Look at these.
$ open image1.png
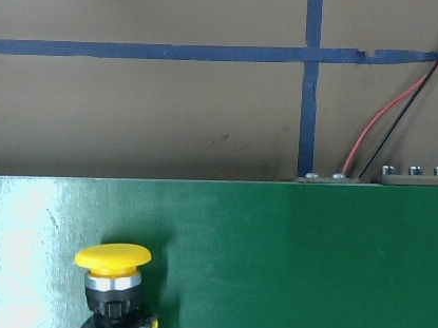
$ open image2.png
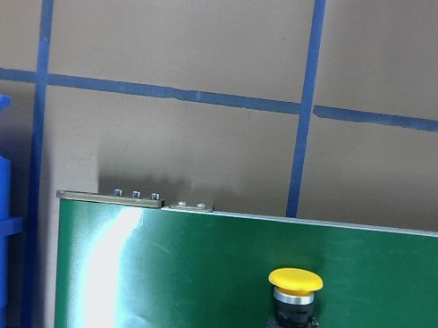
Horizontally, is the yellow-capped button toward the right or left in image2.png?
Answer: Right
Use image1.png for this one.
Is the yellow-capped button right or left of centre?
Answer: Left
